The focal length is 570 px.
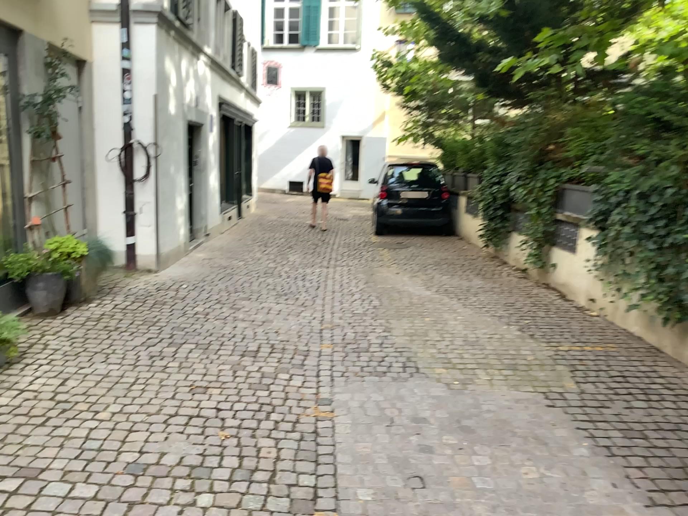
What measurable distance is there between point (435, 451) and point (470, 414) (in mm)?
536

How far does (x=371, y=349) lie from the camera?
447cm

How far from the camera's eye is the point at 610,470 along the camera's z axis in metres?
2.75

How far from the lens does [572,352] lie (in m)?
4.55

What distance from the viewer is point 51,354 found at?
3.91 meters

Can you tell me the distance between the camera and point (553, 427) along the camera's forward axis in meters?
3.19

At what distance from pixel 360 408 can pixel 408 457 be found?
608 mm

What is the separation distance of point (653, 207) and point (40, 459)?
177 inches

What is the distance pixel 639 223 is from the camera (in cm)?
474

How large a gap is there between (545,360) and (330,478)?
2367 mm

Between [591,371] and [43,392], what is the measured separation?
3628mm

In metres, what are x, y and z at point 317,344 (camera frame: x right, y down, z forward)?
(-0.17, 0.68, 4.55)

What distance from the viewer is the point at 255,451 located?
2828mm

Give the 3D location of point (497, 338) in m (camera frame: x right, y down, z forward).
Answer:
(1.35, 0.68, 4.84)

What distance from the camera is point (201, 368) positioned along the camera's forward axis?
388 centimetres

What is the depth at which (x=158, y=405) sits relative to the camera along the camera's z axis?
3260 millimetres

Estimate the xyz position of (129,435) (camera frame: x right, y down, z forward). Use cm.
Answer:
(-106, 90, 289)
